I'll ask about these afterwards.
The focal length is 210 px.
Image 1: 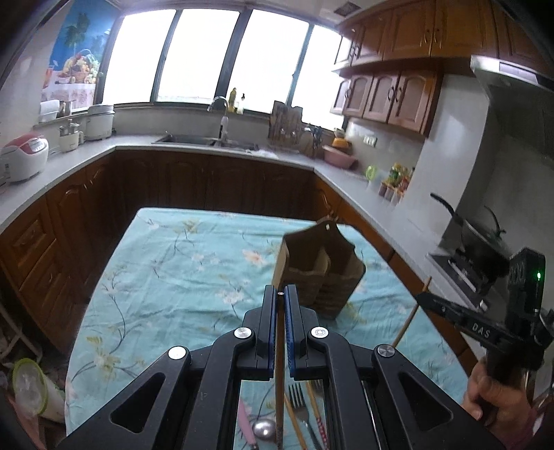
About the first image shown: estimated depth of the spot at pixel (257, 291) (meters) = 0.429
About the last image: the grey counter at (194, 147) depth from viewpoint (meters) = 1.207
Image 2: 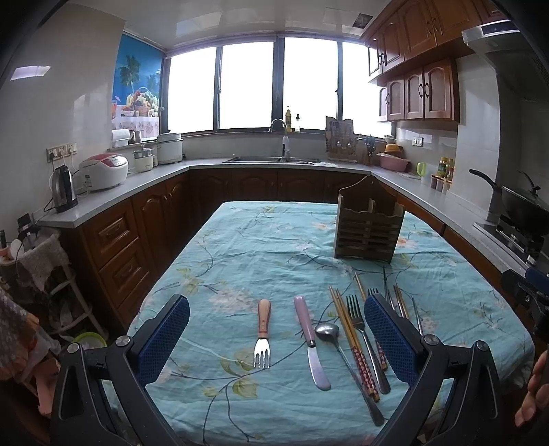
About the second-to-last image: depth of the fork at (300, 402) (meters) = 0.249
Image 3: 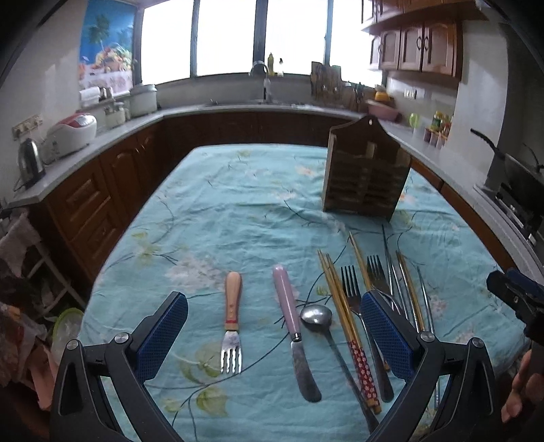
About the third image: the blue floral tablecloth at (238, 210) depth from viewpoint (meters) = 0.364
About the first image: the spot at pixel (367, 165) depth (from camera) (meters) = 1.691
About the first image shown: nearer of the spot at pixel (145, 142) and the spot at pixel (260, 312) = spot at pixel (260, 312)
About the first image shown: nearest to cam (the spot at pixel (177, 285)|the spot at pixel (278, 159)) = spot at pixel (177, 285)
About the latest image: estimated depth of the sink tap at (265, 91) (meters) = 1.491
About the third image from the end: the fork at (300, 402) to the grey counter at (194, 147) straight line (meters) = 1.390
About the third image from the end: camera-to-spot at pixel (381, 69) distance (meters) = 1.019
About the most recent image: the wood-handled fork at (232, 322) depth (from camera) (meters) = 0.205
